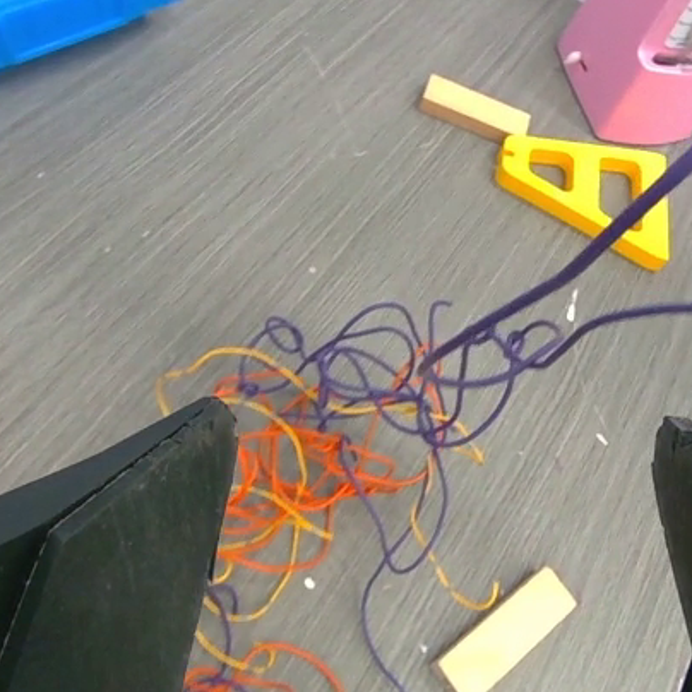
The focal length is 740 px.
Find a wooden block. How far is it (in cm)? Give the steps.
Location: (519, 622)
Edges: (449, 687), (562, 584)
Apparent size = sqrt((562 - 449)^2 + (687 - 584)^2) = 153 px
Real size: about 7.5 cm
Distance = focal length * real size / apparent size = 740 * 7.5 / 153 = 36.3 cm
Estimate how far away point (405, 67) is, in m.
0.53
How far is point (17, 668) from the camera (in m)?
0.07
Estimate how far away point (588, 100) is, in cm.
55.8
